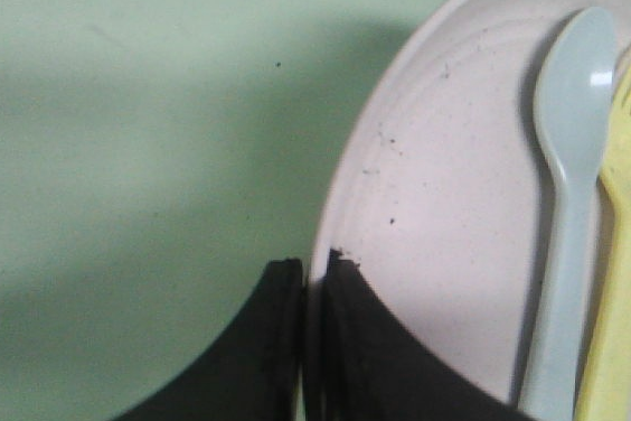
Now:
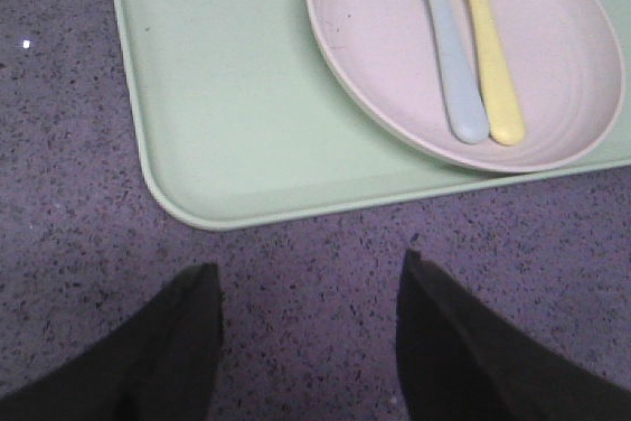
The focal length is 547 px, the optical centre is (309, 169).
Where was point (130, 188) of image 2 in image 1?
out of view
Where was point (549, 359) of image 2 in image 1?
on the gripper
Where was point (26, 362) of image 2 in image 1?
out of view
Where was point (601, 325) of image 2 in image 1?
out of view
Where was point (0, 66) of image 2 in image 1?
out of view
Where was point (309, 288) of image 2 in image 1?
out of view
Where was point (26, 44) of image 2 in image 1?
out of view
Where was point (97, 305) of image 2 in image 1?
out of view
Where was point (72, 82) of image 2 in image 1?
out of view
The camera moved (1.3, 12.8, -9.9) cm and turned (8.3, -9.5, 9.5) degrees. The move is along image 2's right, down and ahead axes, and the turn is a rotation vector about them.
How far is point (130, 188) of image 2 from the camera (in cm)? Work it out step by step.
Match in image 1: out of view, so can't triangulate
Depth ≈ 24.9 cm
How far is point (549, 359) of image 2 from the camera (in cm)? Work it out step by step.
Match in image 1: it moves with the camera, so can't triangulate
Depth ≈ 7.8 cm
